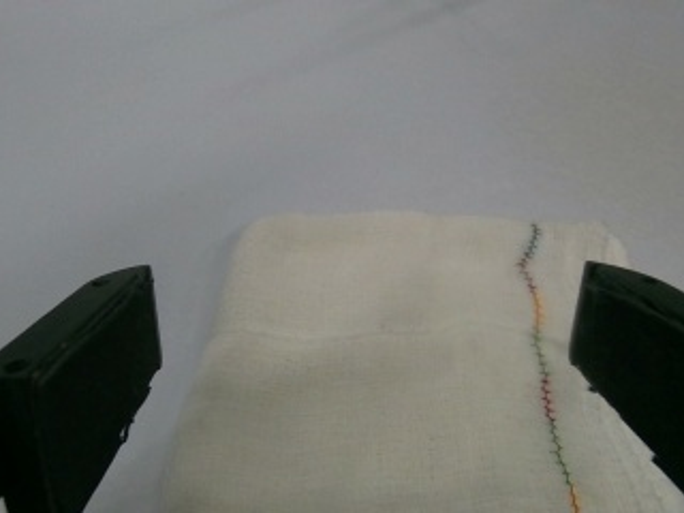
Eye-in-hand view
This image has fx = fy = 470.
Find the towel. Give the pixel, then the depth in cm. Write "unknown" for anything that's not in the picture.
x=385, y=362, 15.2 centimeters
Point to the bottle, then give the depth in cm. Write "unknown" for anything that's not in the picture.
unknown
